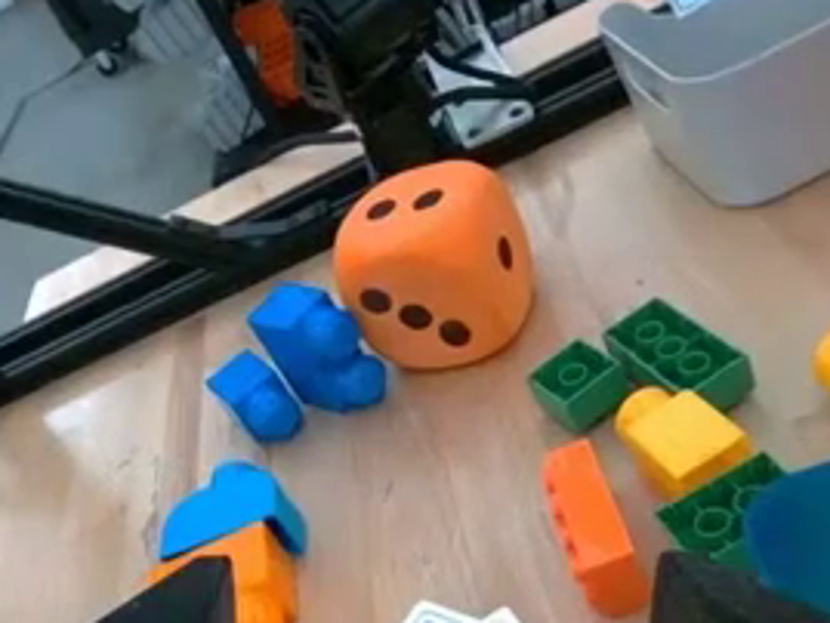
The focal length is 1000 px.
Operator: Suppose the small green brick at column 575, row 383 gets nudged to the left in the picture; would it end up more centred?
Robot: yes
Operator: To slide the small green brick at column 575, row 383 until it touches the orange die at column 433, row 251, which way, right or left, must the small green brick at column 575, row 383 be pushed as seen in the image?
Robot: left
